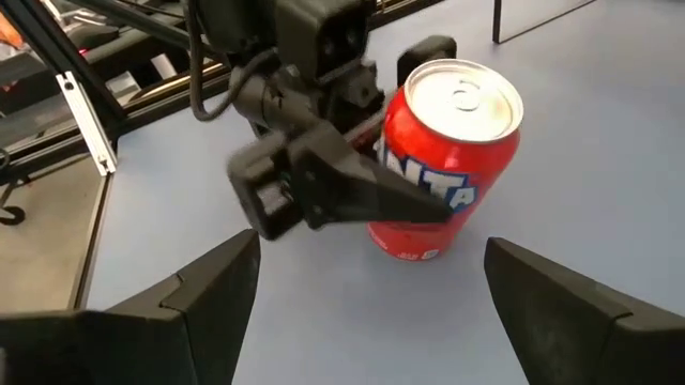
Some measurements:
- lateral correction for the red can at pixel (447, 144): Right
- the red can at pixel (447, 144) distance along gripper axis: 47 mm
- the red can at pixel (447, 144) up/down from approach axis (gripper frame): Up: 24 mm
